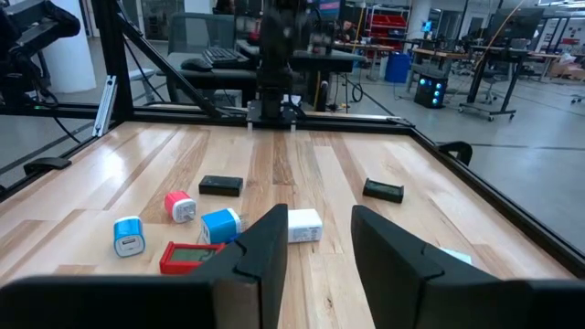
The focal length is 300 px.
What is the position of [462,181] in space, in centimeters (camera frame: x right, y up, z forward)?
(32.4, -2.9, 56.4)

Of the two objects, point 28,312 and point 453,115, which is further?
point 453,115

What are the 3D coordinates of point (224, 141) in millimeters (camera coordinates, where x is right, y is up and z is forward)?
(-153, 56, 663)

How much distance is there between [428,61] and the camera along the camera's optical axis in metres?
5.292

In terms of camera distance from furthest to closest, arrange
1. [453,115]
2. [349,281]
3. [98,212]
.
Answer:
1. [453,115]
2. [98,212]
3. [349,281]

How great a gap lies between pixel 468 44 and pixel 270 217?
554.1 centimetres

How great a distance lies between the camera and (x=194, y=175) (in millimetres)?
510

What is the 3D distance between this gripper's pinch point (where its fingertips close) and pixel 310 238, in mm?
268

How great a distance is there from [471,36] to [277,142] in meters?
5.157

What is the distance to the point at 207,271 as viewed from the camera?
0.199 feet

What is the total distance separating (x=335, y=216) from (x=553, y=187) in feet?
11.064

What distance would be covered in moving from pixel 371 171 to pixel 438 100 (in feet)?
16.984

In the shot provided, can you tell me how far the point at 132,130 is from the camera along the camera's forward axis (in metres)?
0.686

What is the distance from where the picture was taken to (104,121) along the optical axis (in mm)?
654

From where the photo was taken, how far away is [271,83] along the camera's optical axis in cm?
70.7

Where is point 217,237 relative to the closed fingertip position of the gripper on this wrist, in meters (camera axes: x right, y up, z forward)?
(-0.098, -0.063, 0.232)

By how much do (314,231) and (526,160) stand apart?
396.4cm

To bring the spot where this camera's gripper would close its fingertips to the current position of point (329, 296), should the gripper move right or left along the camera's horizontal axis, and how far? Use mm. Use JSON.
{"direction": "right", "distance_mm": 27}

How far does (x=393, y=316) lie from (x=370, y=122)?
79.3 cm

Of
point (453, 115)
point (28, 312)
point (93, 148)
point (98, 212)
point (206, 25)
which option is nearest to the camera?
point (28, 312)

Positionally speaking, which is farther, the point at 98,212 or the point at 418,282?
the point at 98,212

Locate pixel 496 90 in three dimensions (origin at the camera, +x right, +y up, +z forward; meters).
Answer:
(3.924, 1.471, 5.673)

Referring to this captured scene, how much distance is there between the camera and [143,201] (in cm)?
42.7

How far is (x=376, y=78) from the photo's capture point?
6.181 m

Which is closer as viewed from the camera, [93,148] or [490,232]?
[490,232]

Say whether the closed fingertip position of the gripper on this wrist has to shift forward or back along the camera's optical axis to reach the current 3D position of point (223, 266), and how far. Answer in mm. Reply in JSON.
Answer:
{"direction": "back", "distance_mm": 47}

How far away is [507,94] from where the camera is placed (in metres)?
4.993
